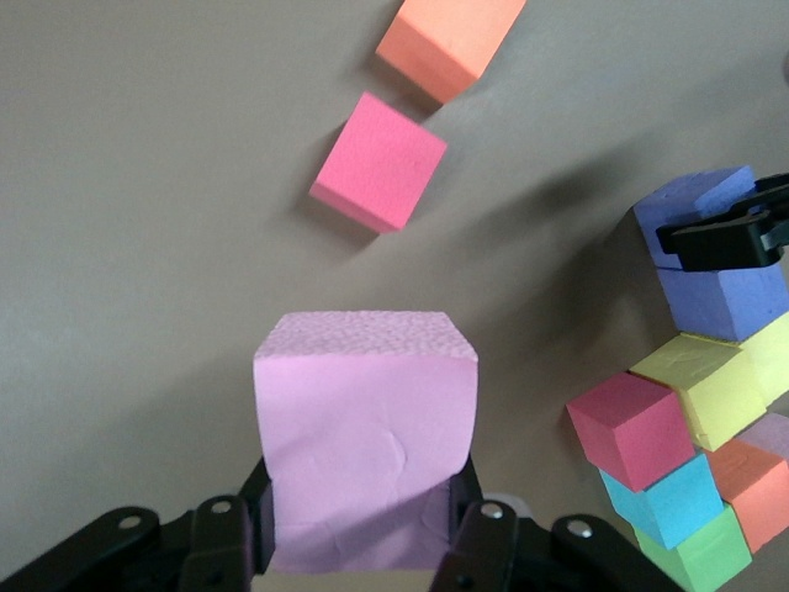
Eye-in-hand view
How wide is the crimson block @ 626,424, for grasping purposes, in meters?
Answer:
About 0.088 meters
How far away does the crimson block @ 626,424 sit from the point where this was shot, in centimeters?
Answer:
About 35.2 centimeters
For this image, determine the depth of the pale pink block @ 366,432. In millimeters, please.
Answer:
About 126 millimeters
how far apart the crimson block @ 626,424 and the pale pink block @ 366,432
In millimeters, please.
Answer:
About 293 millimeters
